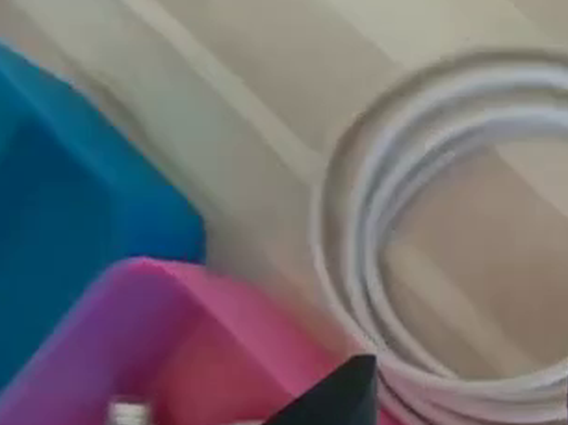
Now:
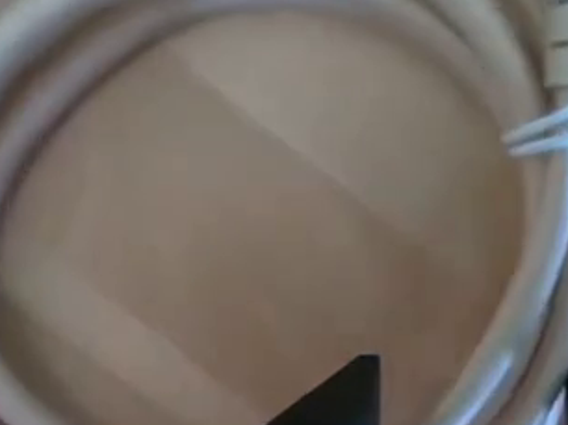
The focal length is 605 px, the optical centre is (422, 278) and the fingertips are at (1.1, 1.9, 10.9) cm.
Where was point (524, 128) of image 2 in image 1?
out of view
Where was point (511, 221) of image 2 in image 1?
out of view
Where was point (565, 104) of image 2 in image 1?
out of view
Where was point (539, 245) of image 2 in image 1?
out of view
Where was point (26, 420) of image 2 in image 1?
[399, 331]
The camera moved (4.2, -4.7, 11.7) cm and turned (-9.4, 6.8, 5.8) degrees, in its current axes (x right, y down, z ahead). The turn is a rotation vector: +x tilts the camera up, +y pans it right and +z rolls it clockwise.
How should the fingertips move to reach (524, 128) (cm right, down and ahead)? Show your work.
Match in image 1: out of view, so can't triangulate
Estimated depth: about 10.4 cm
Right of the camera = (x - centre x) * depth / focal length = (524 - 422) * 10.4 / 605 = 1.8 cm
Down from the camera = (y - centre y) * depth / focal length = (128 - 278) * 10.4 / 605 = -2.6 cm
From the fingertips = (right, down, depth) - fingertips = (1.8, -2.6, 10.4) - (1.1, 1.9, 10.9) = (0.7, -4.5, -0.5) cm
Would the fingertips close on that exact spot? no
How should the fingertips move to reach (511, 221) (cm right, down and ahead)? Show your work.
Match in image 1: out of view, so can't triangulate
Estimated depth: about 11.8 cm
Right of the camera = (x - centre x) * depth / focal length = (511 - 422) * 11.8 / 605 = 1.7 cm
Down from the camera = (y - centre y) * depth / focal length = (221 - 278) * 11.8 / 605 = -1.1 cm
From the fingertips = (right, down, depth) - fingertips = (1.7, -1.1, 11.8) - (1.1, 1.9, 10.9) = (0.6, -3.0, 0.9) cm
Would the fingertips close on that exact spot? no
